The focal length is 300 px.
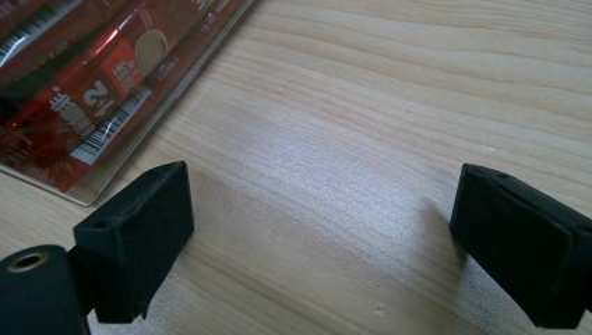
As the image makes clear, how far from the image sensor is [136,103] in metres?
0.102

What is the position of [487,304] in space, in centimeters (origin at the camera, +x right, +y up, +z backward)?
(5.6, -4.0, -8.7)

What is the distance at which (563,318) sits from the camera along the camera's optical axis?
0.061 m

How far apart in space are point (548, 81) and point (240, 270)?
141 millimetres

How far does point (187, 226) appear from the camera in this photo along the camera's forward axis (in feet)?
0.307

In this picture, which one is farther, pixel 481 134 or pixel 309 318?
pixel 481 134

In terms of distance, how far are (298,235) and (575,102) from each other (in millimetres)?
121

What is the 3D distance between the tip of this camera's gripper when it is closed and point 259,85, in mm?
48

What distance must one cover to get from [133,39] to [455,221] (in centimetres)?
11.1

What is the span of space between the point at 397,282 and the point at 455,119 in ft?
0.218

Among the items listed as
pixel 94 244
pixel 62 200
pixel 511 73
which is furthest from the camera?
pixel 511 73

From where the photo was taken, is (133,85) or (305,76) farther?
(305,76)

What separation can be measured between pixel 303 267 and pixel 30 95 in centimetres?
8.4

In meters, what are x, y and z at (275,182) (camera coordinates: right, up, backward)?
(-0.007, -0.005, -0.105)

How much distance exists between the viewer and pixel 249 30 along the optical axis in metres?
0.139

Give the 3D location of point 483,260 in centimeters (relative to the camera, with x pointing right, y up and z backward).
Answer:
(4.9, -2.4, -7.8)

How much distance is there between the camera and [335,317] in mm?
86

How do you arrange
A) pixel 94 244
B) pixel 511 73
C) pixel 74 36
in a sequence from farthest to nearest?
pixel 511 73 → pixel 74 36 → pixel 94 244

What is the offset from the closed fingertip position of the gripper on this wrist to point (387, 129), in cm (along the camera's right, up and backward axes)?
(2.6, 2.1, -0.2)

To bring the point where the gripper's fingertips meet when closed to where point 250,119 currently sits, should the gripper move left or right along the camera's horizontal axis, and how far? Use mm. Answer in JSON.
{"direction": "left", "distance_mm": 26}

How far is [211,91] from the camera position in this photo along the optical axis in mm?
123

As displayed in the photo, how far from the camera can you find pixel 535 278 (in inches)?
2.51

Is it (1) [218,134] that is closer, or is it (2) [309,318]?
(2) [309,318]

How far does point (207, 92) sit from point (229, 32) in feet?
0.110

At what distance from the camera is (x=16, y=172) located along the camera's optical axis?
7.9cm

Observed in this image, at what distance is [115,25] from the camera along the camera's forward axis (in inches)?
3.27

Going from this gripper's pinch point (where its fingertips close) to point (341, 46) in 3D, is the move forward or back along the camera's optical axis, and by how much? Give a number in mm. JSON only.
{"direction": "forward", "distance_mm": 21}
